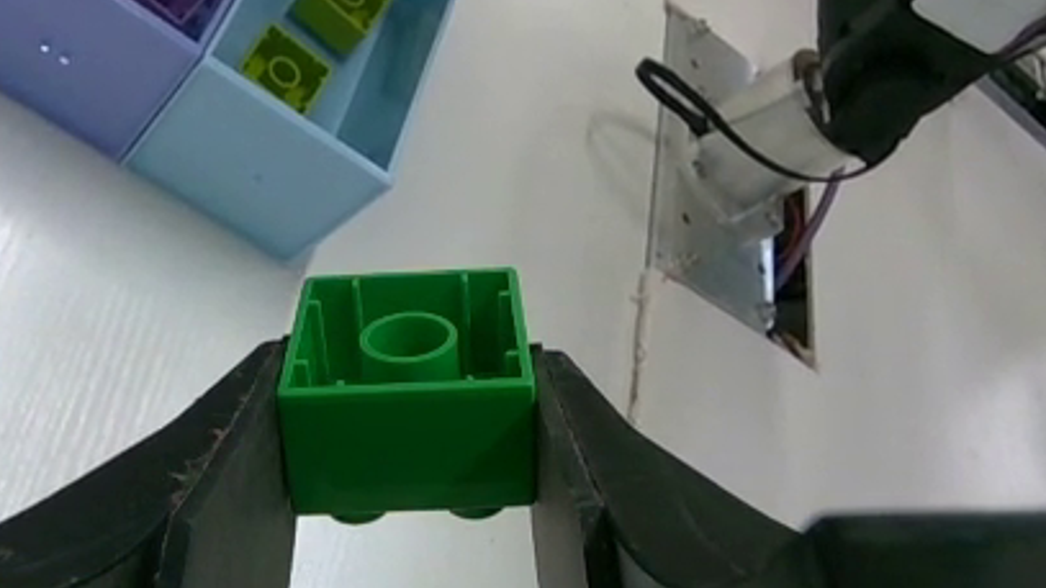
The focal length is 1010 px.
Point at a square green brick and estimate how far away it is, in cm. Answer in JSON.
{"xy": [407, 386], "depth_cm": 12.3}
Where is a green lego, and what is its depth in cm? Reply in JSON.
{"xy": [343, 1], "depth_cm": 43.0}
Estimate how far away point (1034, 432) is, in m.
0.705
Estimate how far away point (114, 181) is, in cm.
36.0
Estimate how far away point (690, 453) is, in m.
0.481
